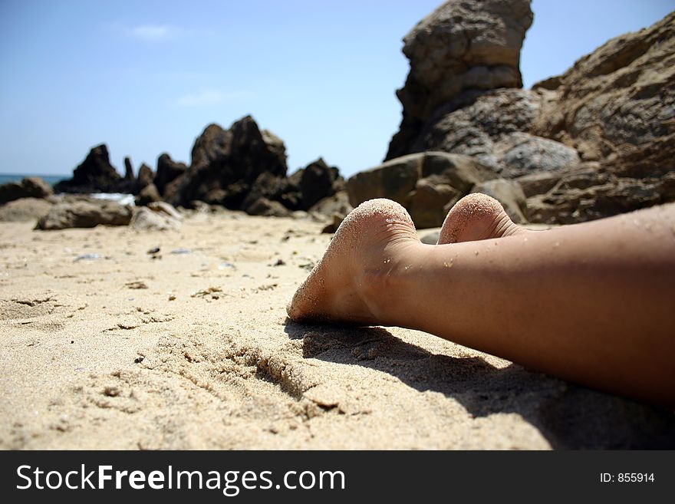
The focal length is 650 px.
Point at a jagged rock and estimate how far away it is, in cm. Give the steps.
Position in the image: (420, 184)
Endpoints: (347, 189), (495, 176)
Size in the image = sqrt((495 - 347)**2 + (189 - 176)**2) = 149 px
Actual size ~ 107.8 cm
Depth = focal length * actual size / size in the image = 650 * 107.8 / 149 = 470.3 cm
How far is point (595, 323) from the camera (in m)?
1.504
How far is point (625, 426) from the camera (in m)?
1.479
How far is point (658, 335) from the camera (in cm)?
146.2
